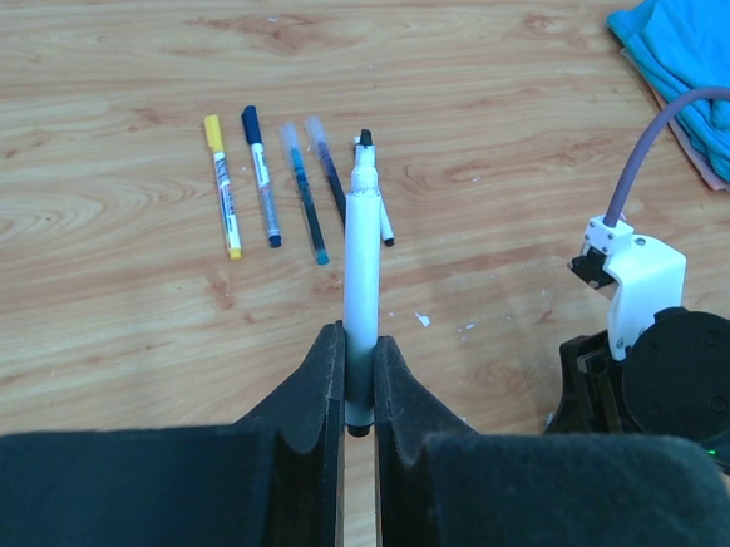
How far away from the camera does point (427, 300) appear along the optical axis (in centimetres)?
42.4

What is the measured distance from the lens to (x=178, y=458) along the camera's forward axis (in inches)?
1.32

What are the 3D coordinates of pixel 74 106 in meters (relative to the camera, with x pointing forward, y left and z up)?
(0.428, 0.256, 0.148)

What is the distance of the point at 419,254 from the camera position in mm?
440

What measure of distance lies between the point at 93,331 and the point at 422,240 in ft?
0.91

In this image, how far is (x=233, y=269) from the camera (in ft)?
1.32

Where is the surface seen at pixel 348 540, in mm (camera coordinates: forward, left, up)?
(89, 3, -49)

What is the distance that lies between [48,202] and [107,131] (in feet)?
0.27

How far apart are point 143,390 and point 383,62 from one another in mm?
394

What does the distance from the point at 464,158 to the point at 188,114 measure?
266mm

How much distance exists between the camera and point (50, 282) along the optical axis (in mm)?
369

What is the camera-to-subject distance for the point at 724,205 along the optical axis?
21.16 inches

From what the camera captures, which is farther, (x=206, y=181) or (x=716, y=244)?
(x=716, y=244)

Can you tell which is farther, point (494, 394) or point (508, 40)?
point (508, 40)

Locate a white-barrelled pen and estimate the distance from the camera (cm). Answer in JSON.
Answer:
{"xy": [361, 269], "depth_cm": 12.6}

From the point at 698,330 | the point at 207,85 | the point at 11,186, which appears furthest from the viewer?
the point at 207,85

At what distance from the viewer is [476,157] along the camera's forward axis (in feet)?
1.62

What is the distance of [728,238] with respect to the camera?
1.706 ft
